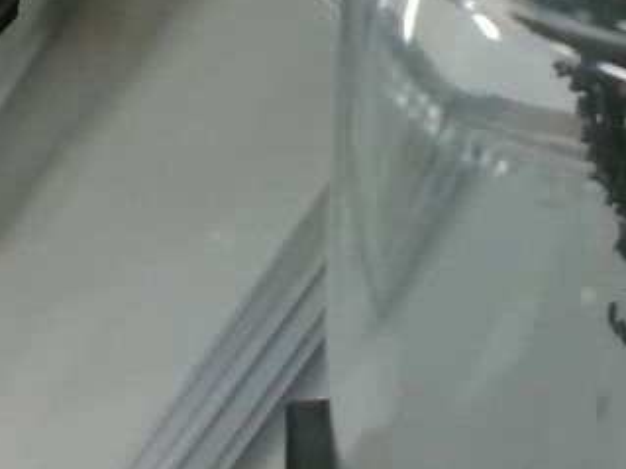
**Question:** For this image, determine the depth of pixel (71, 28).
**Answer:** 1.95 meters

**Question:** Pixel (12, 346) — depth?
**Answer:** 1.48 meters

**Question:** What's the range from the camera to pixel (142, 424)?
**Answer:** 1.22 meters

**Question:** Is pixel (313, 228) located more distant from the camera compared to pixel (173, 128)? Return a boolean.
**Answer:** False

